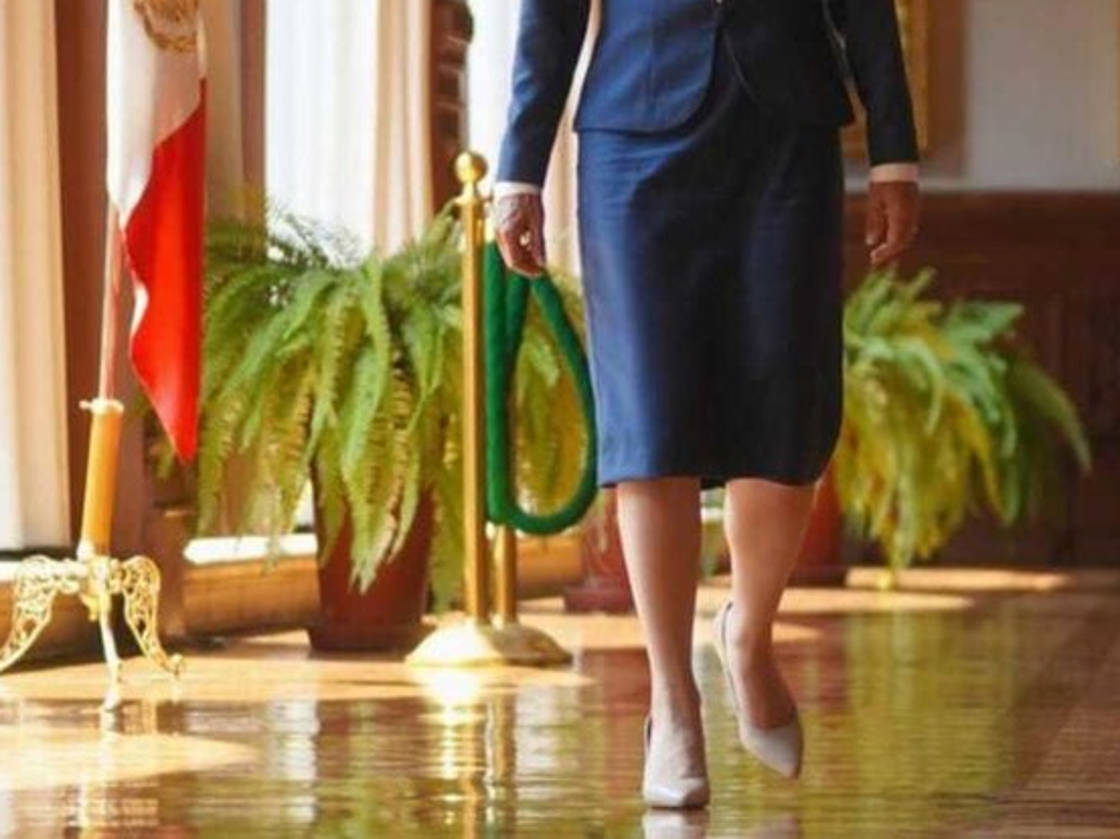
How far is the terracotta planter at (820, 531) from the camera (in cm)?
2451.6
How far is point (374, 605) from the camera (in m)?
16.156
